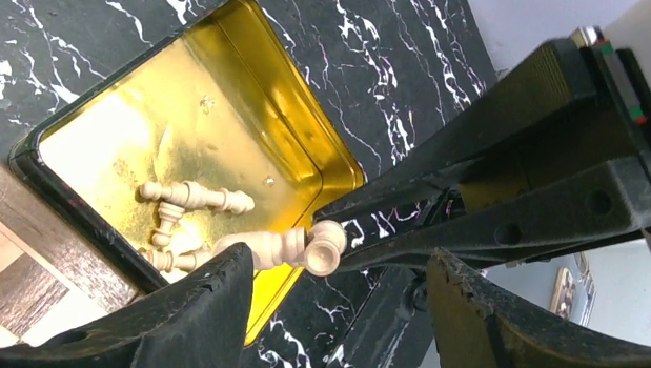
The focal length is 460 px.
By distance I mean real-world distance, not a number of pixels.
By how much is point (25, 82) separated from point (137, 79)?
6.1cm

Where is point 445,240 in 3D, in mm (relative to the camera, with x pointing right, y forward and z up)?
(45, 170, -21)

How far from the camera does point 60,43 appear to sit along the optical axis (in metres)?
0.27

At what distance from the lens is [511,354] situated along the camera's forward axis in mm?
71

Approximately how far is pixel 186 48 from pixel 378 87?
21.3 centimetres

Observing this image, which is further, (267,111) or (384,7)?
(384,7)

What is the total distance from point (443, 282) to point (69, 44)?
26.3cm

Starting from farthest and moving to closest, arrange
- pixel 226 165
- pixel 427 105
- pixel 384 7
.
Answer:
pixel 427 105 > pixel 384 7 > pixel 226 165

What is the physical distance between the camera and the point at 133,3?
0.30 m

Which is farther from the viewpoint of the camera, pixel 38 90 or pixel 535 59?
pixel 38 90

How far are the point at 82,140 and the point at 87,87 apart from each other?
33 millimetres

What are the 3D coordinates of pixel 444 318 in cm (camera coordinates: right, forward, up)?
(3.1, 11.7, -3.5)

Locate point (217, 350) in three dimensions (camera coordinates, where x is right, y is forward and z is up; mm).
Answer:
(-25, 105, -39)

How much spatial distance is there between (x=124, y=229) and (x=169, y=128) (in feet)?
0.24

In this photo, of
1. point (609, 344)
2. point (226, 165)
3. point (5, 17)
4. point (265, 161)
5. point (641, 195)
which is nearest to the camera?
point (609, 344)

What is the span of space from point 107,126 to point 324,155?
6.41 inches

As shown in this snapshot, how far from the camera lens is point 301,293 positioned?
38.6 cm

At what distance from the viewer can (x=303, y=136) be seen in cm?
37.4

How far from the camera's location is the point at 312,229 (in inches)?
7.29

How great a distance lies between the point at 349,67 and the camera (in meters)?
0.44

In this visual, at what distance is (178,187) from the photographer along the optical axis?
297mm

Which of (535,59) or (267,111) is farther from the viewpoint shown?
(267,111)

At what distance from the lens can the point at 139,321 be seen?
83 mm
